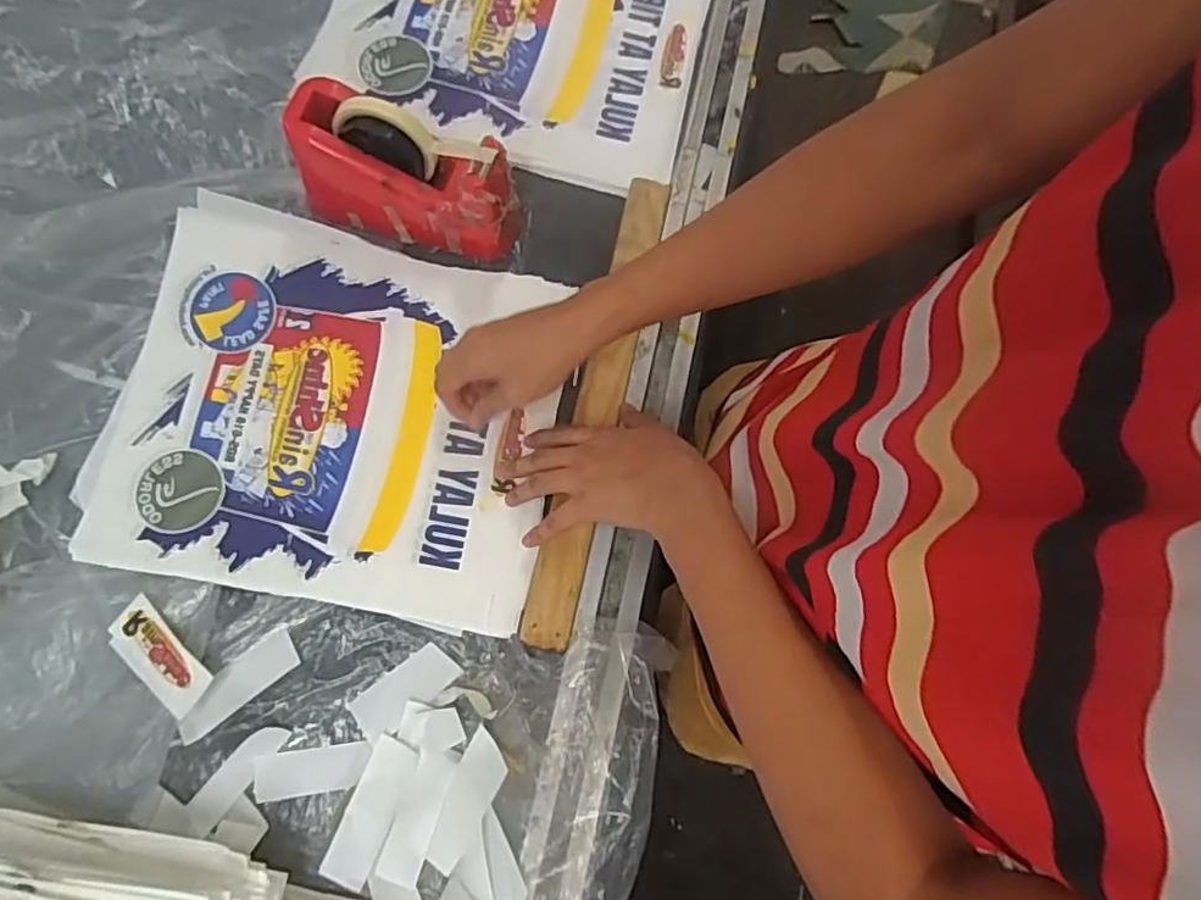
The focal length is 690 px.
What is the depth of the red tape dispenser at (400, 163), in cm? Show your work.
Edges: (284, 131), (521, 229)
True size ≈ 22.6 cm
Size in pixels = √((521 − 284)² + (229 − 131)²) = 256 px
Depth = focal length × true size ÷ size in pixels = 690 × 22.6 ÷ 256 = 60.9 cm
